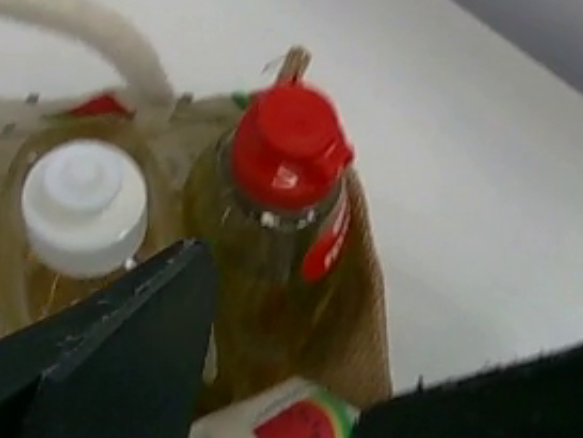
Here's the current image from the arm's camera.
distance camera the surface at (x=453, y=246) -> Roughly 17.0 inches from the viewpoint.
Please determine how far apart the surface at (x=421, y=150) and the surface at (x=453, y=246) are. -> 2.3 inches
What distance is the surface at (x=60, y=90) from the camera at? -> About 16.9 inches from the camera.
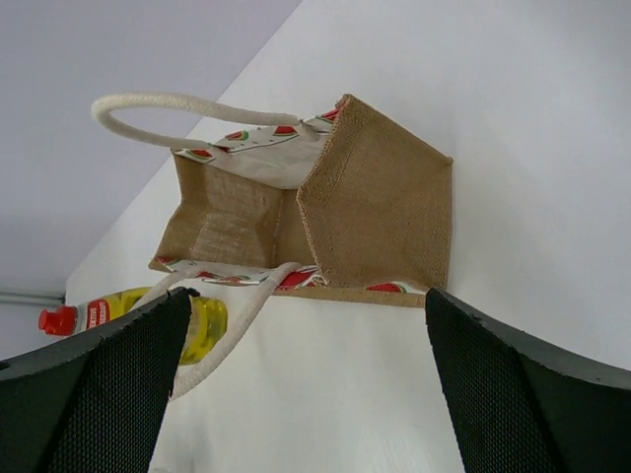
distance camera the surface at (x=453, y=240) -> Roughly 13.1 inches from the viewpoint.
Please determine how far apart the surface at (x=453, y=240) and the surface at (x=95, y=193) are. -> 27.5 inches
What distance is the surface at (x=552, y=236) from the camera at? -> About 11.2 inches from the camera.
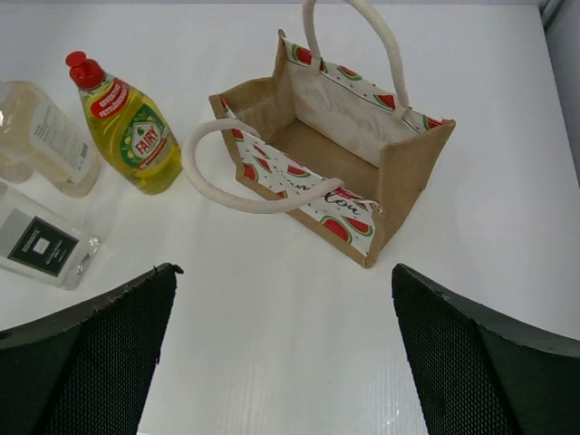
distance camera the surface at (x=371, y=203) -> Roughly 11.8 inches from the viewpoint.
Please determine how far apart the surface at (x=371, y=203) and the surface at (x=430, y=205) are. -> 7.8 inches
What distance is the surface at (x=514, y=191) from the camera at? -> About 18.1 inches from the camera.
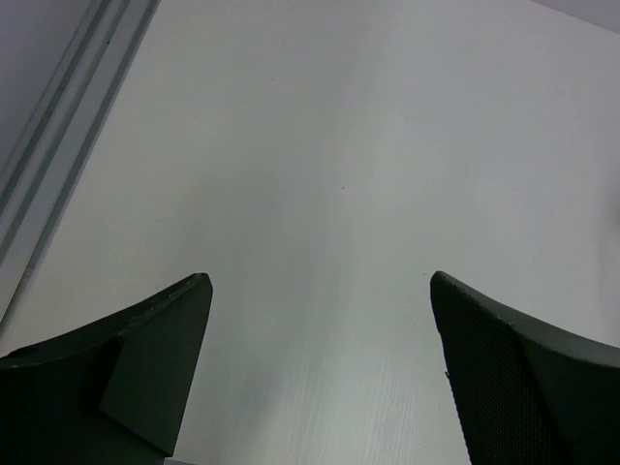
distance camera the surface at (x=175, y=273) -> Roughly 14.8 inches from the viewpoint.
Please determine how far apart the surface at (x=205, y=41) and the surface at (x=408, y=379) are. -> 17.7 inches
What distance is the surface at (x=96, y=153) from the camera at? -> About 15.4 inches from the camera.
